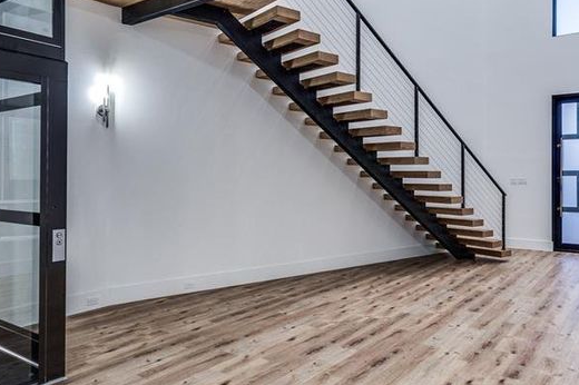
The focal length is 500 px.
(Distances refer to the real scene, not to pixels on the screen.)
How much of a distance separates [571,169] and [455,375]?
585 cm

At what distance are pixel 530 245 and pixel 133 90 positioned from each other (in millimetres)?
6470

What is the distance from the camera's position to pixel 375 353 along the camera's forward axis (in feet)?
10.9

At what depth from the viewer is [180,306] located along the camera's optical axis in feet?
14.8

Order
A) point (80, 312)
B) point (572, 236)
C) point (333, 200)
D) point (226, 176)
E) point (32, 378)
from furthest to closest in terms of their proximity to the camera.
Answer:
point (572, 236) > point (333, 200) > point (226, 176) > point (80, 312) > point (32, 378)

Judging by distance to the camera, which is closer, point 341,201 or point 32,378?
point 32,378

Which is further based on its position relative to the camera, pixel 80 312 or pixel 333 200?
pixel 333 200

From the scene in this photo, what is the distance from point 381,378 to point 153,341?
5.37 ft

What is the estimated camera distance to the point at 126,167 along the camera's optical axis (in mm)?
4593

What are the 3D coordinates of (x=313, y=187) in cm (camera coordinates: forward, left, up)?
(612, -31, 7)

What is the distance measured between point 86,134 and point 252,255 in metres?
2.14

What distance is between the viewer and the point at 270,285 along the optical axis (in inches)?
213

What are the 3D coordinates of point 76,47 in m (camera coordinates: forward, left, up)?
(4.27, 1.79, 1.23)

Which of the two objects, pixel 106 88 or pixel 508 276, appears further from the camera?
pixel 508 276

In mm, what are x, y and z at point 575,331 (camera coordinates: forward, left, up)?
(3721, -2203, -1065)

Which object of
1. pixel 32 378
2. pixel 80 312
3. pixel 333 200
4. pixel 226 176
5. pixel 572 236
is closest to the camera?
pixel 32 378

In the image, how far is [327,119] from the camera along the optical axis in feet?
18.4

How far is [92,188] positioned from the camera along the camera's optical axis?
442 cm

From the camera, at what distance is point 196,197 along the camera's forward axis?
507 centimetres

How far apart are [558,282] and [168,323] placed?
4.22 m

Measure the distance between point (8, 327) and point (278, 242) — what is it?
123 inches

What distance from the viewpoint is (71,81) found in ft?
14.0

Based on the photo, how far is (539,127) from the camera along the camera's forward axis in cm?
770
